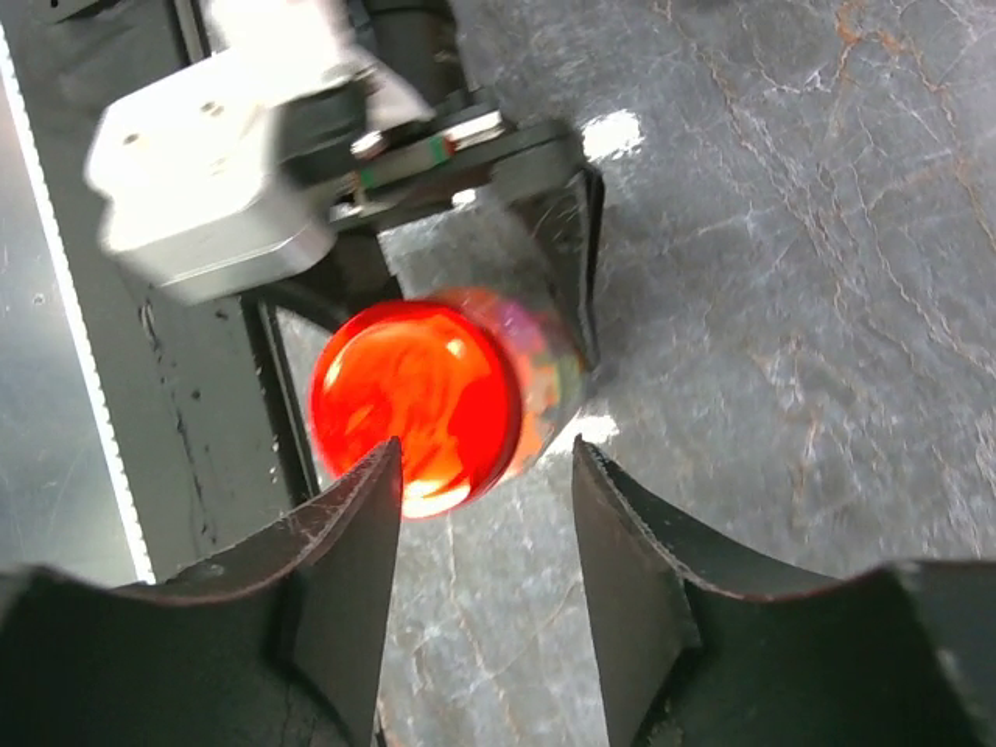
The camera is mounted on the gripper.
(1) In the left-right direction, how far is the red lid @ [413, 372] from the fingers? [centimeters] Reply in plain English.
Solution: Lining my fingers up with the red lid @ [413, 372] takes a sideways move of 2.1 cm to the left.
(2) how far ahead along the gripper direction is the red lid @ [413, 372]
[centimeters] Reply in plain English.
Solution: Only counting the approach direction, the red lid @ [413, 372] is forward of the fingertip plane by 2.9 cm.
